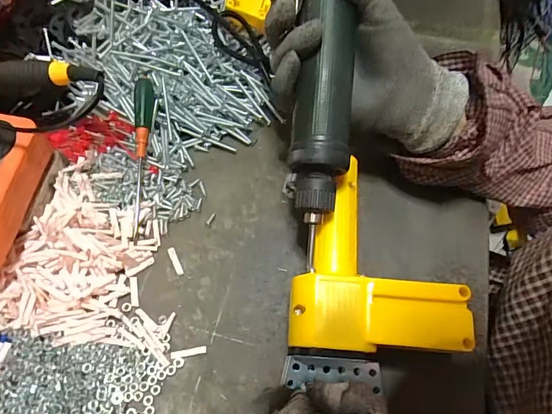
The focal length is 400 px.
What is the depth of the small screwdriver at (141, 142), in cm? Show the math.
Edges: (138, 78), (137, 232)
Real size parallel to the image plane ≈ 13.4 cm
Apparent size = √((138 - 137)² + (232 - 78)²) = 154 px
Distance = focal length · real size / apparent size = 400 · 13.4 / 154 = 34.8 cm
